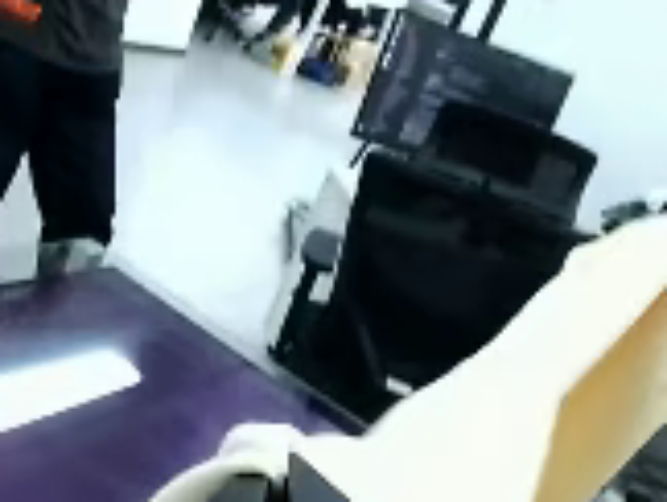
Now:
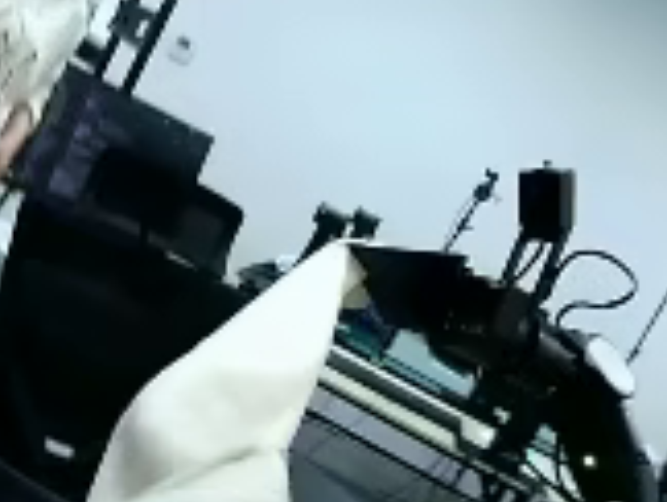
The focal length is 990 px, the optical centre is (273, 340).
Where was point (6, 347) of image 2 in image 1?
[353, 292]
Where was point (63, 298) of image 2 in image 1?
[408, 244]
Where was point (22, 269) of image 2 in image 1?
[366, 219]
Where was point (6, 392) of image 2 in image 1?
[353, 336]
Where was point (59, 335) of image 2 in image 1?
[404, 281]
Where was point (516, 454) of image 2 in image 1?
out of view
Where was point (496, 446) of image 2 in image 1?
out of view
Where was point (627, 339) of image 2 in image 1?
out of view
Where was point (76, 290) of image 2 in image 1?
[420, 236]
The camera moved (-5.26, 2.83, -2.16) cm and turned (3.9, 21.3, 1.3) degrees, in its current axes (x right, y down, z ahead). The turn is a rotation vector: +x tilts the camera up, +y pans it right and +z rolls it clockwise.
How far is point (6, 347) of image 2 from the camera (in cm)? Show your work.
Match in image 1: (353, 292)
Lens distortion: small
Corrected for the turn = (353, 292) rotated by (-3.9, -21.3, -1.3) degrees = (-24, 362)
Disparity in x = -24 - 6 = -30 px
Pixels from centre = -24 - 273 = -297 px
Depth = (focal length * move right - pixels from centre * move ahead) / disparity = (990 * (-5.26) - (-297) * (-2.16)) / (-30) = (-5207.4 - 641.52) / (-30) = -5848.92 / (-30) = 195.0 cm
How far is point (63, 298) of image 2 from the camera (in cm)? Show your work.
Match in image 1: (408, 244)
Lens distortion: small
Corrected for the turn = (408, 244) rotated by (-3.9, -21.3, -1.3) degrees = (33, 312)
Disparity in x = 33 - 63 = -30 px
Pixels from centre = 33 - 273 = -240 px
Depth = (focal length * move right - pixels from centre * move ahead) / disparity = (990 * (-5.26) - (-240) * (-2.16)) / (-30) = (-5207.4 - 518.4) / (-30) = -5725.8 / (-30) = 190.9 cm
